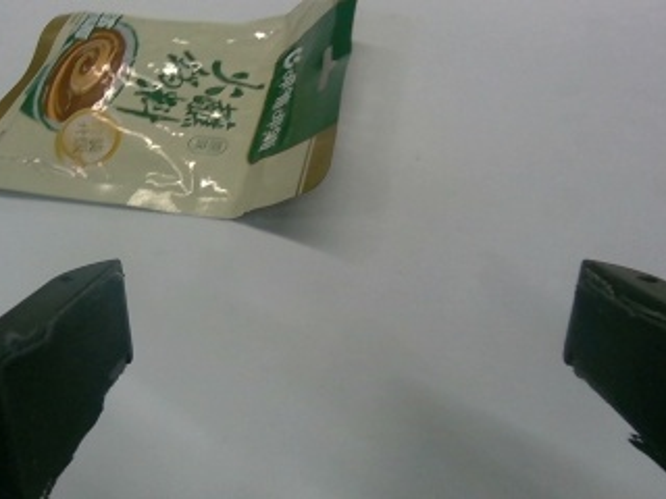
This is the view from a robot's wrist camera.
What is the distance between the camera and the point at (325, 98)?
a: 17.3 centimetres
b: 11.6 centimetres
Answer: a
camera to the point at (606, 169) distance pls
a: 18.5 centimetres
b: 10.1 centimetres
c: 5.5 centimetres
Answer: a
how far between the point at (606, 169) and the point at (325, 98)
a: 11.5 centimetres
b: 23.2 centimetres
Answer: a
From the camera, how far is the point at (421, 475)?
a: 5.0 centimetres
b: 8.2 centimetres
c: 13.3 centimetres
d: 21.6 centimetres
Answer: c
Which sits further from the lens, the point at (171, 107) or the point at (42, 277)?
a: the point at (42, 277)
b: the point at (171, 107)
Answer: b
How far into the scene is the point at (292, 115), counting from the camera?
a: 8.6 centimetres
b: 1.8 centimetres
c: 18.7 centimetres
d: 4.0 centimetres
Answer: c
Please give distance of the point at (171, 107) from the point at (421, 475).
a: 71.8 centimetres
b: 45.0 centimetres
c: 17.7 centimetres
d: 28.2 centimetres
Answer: c
